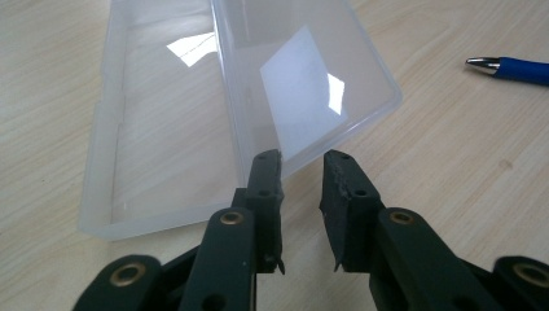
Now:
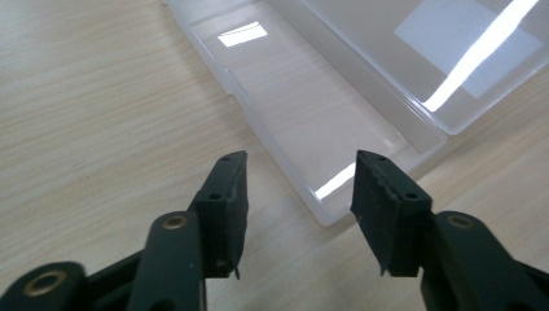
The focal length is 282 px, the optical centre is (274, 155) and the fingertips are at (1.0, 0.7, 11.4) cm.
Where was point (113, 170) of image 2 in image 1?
[27, 221]
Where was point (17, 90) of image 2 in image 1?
out of view
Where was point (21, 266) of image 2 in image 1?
out of view
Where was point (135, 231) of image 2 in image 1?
[51, 279]
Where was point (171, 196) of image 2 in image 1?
[87, 236]
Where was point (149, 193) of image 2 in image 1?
[65, 238]
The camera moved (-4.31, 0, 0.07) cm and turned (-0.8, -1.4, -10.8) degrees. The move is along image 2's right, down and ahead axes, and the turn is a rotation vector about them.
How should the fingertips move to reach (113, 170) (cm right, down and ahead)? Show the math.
Same point in image 1: (27, 221)
Lens distortion: small
With the camera's turn undone = (27, 221) rotated by (0.8, 1.4, 10.8) degrees = (32, 170)
Parallax in x = 32 − 113 = -81 px
Pixels from centre = 32 − 274 = -242 px
Depth = (focal length × move right − pixels from centre × move ahead) ÷ parallax = (282 × (-4.31) − (-242) × 0.07) ÷ (-81) = (-1215.42 − (-16.94)) ÷ (-81) = -1198.48 ÷ (-81) = 14.8 cm
Right of the camera = (x − centre x) × depth ÷ focal length = (113 − 274) × 14.8 ÷ 282 = -8.4 cm
Down from the camera = (y − centre y) × depth ÷ focal length = (170 − 155) × 14.8 ÷ 282 = 0.8 cm
Offset = (right, down, depth) − fingertips = (-8.4, 0.8, 14.8) − (1.0, 0.7, 11.4) = (-9.4, 0.1, 3.4) cm
Would the fingertips close on that exact spot? no
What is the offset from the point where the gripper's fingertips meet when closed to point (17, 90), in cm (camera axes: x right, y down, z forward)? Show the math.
Same point in image 1: out of view, so can't triangulate
Depth by eye ≈ 17.0 cm
Right of the camera ≈ -15.7 cm
Down from the camera ≈ -4.0 cm
Offset = (right, down, depth) − fingertips = (-15.7, -4.0, 17.0) − (1.0, 0.7, 11.4) = (-16.7, -4.7, 5.6) cm
Would the fingertips close on that exact spot? no
